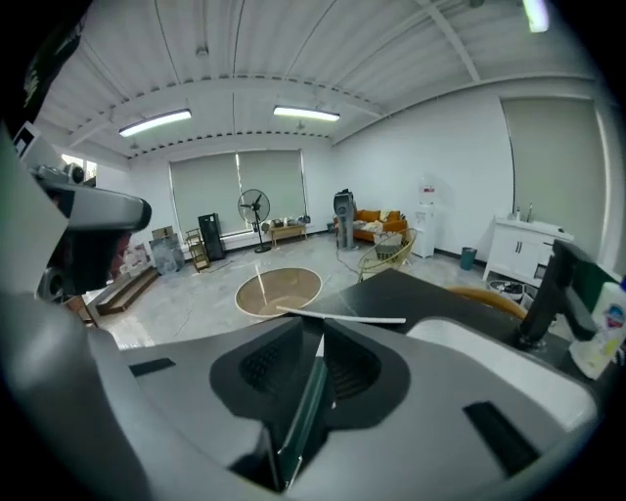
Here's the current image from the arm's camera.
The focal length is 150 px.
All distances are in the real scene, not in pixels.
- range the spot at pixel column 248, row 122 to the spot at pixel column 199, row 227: 8.9 feet
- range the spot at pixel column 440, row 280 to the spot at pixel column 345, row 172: 11.5 feet
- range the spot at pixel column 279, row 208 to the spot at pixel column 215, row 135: 8.0 feet
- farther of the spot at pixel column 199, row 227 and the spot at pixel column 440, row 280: The spot at pixel column 199, row 227
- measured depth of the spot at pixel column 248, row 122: 7.8 feet
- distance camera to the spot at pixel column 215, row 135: 8.2 feet
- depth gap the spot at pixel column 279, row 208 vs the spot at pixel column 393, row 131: 5.4 feet
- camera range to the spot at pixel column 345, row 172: 12.5 feet
